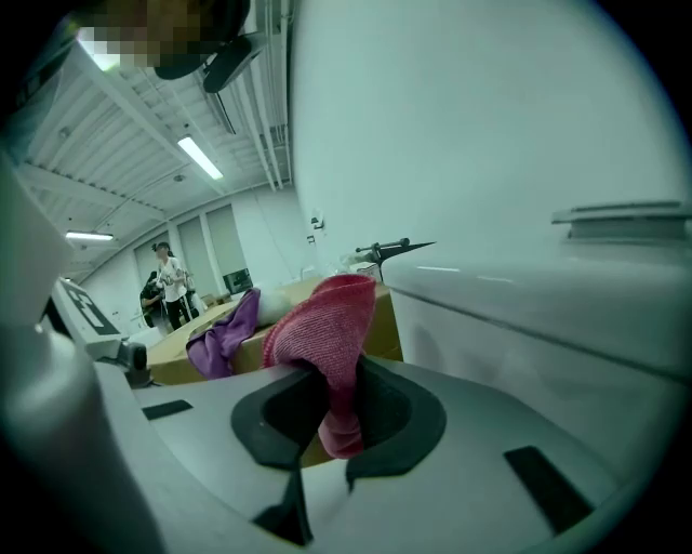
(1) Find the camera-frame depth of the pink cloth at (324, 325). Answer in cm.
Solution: About 9.0 centimetres.
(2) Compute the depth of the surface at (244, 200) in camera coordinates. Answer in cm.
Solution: About 338.7 centimetres.
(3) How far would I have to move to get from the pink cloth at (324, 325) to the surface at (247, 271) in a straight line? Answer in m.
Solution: About 4.093 metres.
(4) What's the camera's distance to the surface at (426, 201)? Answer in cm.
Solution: About 33.4 centimetres.
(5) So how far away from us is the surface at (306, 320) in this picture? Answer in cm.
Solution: About 9.2 centimetres.
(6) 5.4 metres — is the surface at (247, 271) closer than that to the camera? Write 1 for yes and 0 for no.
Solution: 1
